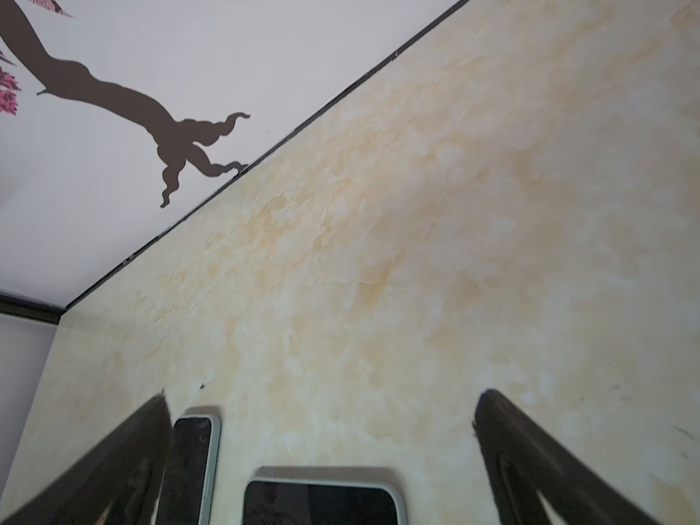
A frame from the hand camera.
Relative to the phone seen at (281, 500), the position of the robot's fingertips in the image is higher.
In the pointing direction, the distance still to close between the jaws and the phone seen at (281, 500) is 0.077 meters.
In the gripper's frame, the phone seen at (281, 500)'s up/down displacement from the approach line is 0.217 meters down.
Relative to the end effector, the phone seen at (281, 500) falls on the left.
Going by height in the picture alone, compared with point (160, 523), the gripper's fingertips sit higher.
